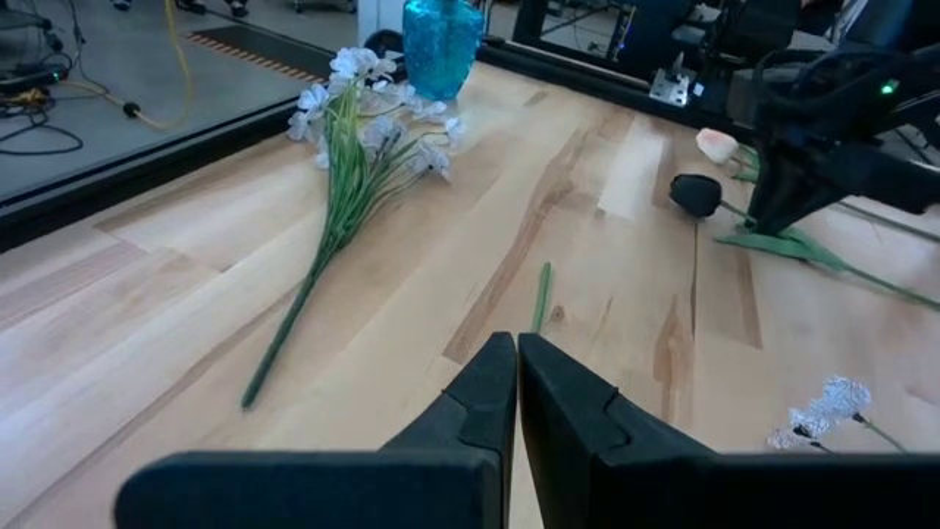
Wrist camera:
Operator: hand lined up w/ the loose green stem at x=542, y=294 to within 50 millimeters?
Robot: No.
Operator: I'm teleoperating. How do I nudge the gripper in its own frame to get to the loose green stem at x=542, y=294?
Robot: Right 33 millimeters; down 64 millimeters; forward 184 millimeters.
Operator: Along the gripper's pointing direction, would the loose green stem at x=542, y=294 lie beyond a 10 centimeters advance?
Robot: Yes.
